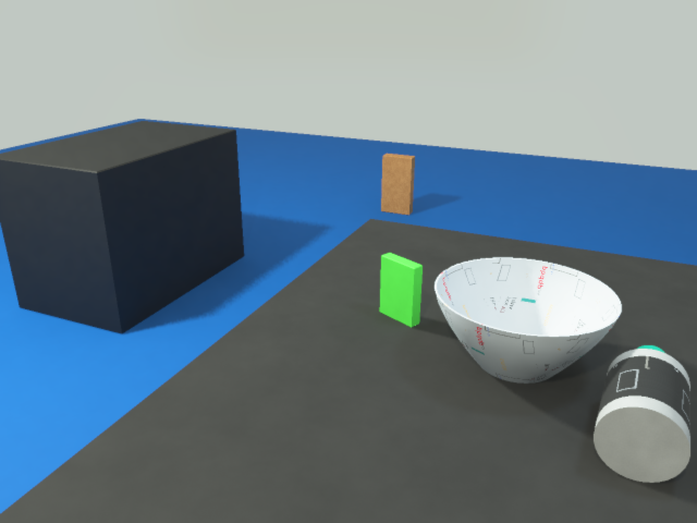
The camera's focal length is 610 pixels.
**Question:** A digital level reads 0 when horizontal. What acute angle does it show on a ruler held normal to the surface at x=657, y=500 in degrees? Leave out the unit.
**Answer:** 90

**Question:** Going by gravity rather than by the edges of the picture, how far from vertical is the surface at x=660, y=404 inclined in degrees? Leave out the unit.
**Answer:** 77

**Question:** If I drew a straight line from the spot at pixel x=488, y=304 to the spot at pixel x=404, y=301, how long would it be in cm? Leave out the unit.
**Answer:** 8.9

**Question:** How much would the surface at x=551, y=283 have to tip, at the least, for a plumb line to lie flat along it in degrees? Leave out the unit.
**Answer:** 26

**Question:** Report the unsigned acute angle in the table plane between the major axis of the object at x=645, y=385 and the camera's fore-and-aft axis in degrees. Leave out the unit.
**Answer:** 27

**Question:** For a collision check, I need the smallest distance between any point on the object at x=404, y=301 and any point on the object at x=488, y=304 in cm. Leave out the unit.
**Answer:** 3.2

